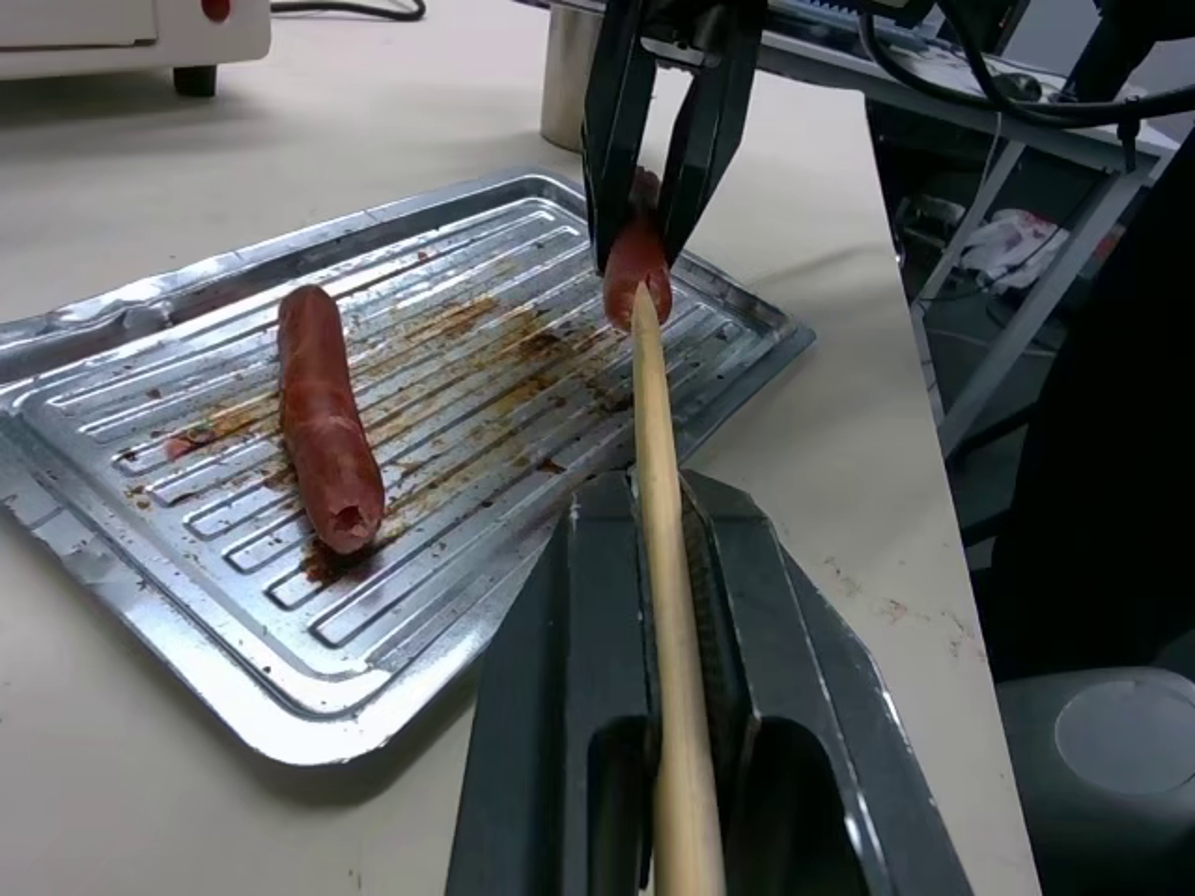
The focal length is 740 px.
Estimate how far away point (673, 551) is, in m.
0.08
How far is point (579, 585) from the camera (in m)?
0.07
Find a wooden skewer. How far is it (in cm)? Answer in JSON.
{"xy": [686, 831], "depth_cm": 6.0}
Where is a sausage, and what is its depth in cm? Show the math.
Pixel: (342, 490)
Opposite edges: (282, 431), (357, 411)
Size in the image = √((357 - 282)² + (431 - 411)²) = 78 px
Physical size ≈ 1.7 cm
Depth = focal length · physical size / size in the image = 740 · 1.7 / 78 = 16.1 cm
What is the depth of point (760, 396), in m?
0.25
